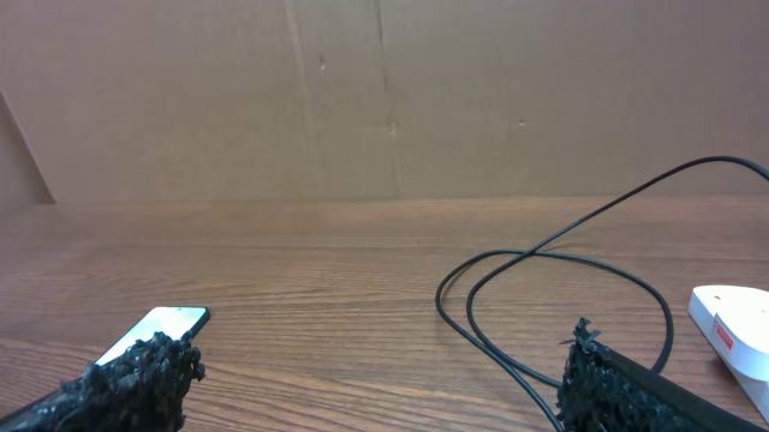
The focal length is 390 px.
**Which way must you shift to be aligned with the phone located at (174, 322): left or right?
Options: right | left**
left

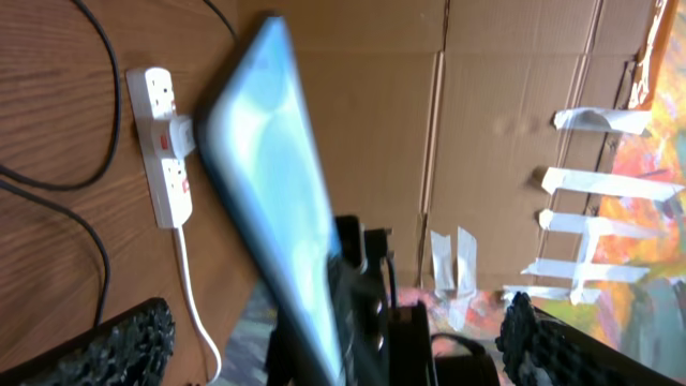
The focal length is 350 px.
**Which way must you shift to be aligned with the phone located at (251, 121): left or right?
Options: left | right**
left

